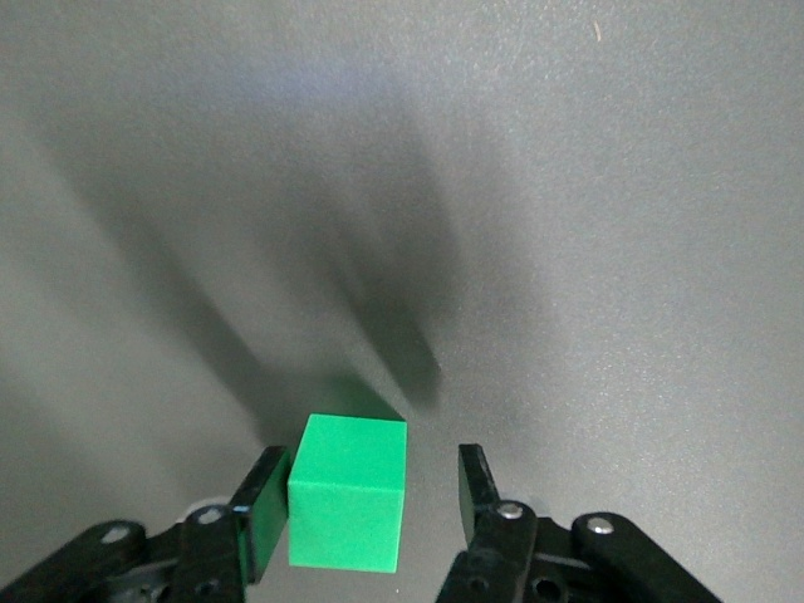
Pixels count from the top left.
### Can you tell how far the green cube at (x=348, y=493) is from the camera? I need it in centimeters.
14.4 cm

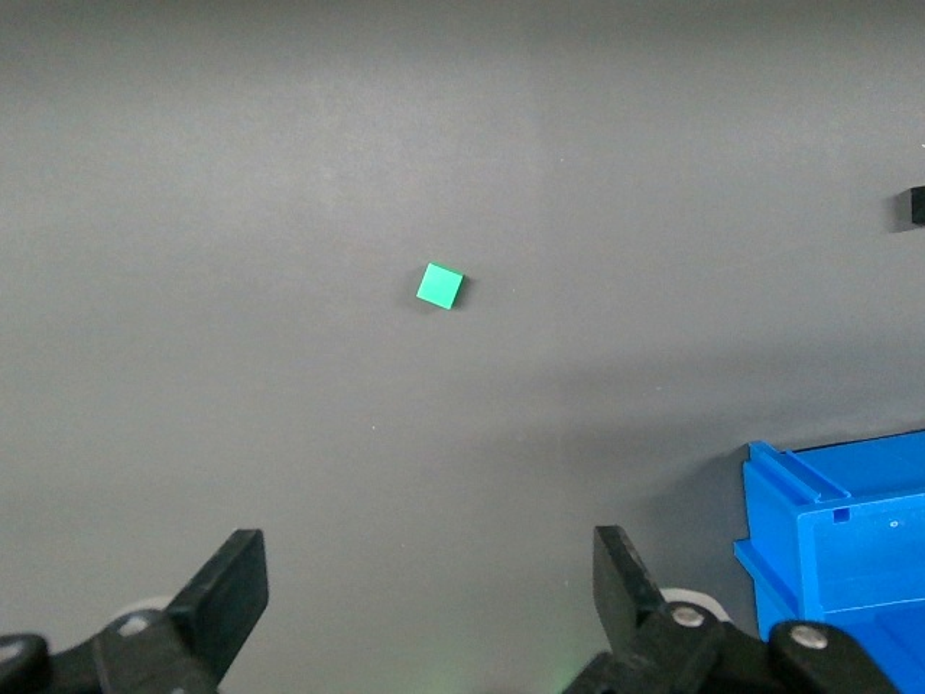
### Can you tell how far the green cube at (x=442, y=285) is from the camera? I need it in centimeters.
54.6 cm

